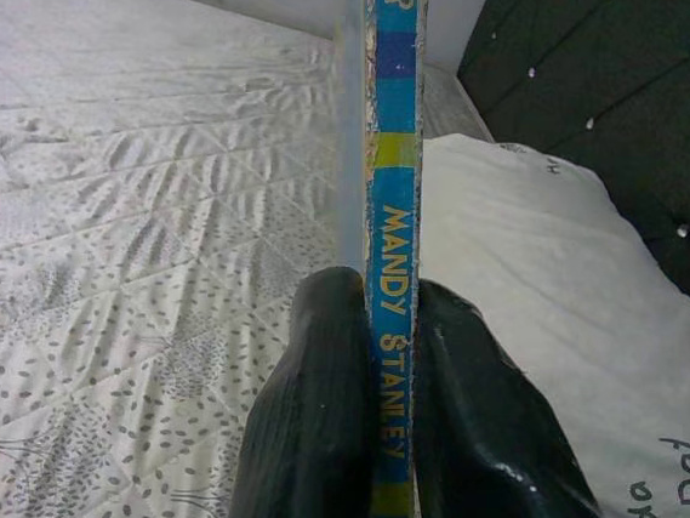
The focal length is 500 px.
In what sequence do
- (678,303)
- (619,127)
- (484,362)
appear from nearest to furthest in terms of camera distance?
(484,362)
(678,303)
(619,127)

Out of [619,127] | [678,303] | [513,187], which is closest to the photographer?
[678,303]

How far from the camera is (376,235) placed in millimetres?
77

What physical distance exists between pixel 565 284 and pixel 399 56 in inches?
18.73

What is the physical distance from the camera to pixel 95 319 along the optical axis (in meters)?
0.495

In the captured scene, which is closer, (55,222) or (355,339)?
(355,339)

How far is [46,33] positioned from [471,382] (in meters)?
1.137

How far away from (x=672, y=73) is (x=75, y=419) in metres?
0.838

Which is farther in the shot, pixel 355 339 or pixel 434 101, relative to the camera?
pixel 434 101

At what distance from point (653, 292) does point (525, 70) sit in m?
0.713

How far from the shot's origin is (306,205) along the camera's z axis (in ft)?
2.478

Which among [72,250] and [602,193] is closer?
[72,250]

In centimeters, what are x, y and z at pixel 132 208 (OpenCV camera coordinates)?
(-27.1, -6.5, 63.7)

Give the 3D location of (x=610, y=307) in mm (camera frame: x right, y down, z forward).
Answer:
(262, 48, 478)

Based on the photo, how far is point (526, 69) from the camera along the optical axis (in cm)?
105.9

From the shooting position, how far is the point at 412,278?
0.252ft

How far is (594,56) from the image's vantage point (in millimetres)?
851

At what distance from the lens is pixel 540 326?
46.4 cm

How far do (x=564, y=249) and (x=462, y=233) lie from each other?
0.373 feet

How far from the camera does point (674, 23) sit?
700 mm

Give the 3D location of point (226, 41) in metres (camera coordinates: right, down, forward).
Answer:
(-0.275, -0.505, 1.158)

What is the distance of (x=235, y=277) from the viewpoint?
594 millimetres

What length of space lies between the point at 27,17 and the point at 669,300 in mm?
1174
